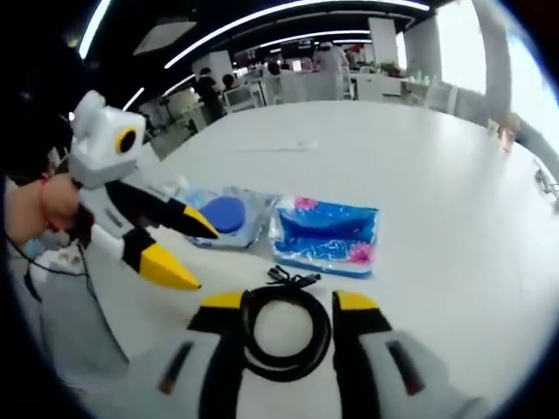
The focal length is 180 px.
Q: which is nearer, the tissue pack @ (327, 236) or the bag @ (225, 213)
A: the tissue pack
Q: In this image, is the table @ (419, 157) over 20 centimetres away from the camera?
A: yes
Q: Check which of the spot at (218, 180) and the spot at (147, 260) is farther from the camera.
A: the spot at (218, 180)
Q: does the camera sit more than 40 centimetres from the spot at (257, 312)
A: no
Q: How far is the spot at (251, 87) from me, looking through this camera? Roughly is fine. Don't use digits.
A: two hundred forty-eight centimetres
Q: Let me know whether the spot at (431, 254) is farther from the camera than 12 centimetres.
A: yes
